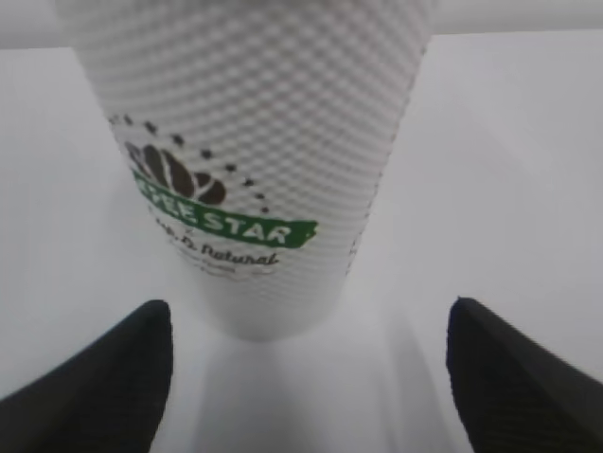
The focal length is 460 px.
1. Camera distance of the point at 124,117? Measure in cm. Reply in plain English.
9.1cm or so.
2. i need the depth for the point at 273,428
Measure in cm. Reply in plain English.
It's roughly 13.5cm from the lens.
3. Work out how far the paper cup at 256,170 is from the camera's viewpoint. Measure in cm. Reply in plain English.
Close to 8.9cm.
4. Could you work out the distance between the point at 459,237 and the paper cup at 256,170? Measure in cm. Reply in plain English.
Roughly 12.2cm in a straight line.
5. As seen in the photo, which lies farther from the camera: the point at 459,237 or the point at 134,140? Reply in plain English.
Looks like the point at 459,237.
